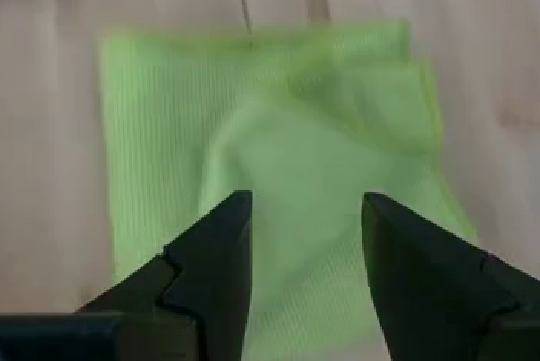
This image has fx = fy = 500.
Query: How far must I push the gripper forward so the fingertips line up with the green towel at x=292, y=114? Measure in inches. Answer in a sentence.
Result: The remaining forward travel before the fingers are even with the green towel is 4 in.
